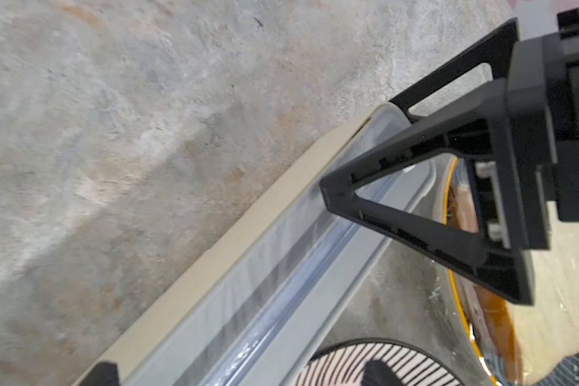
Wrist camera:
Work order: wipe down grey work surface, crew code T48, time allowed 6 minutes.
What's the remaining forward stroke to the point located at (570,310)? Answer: 134mm
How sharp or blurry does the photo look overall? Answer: Somewhat soft and blurry
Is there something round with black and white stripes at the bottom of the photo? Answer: Yes, partly in view
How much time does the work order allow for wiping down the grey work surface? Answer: 6 minutes
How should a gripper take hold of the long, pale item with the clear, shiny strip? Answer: Gently, across its narrow width
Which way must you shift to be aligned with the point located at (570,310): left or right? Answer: Right
